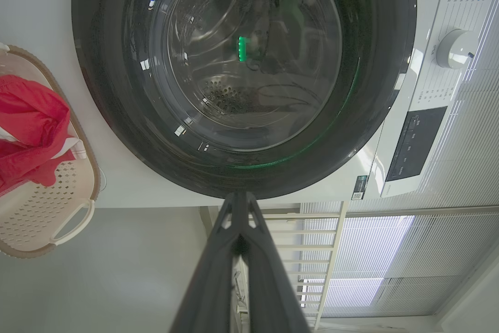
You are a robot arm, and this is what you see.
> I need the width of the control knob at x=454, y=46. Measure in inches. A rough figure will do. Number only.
2
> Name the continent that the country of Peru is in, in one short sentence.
Peru is in South America.
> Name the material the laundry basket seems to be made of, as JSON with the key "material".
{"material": "plastic"}
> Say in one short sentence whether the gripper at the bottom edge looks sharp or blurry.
The gripper looks somewhat blurry.
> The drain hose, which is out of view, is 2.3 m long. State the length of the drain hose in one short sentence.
The drain hose is 2.3 m long.
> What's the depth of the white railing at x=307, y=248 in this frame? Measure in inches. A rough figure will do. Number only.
70
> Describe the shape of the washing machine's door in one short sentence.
The door is round.
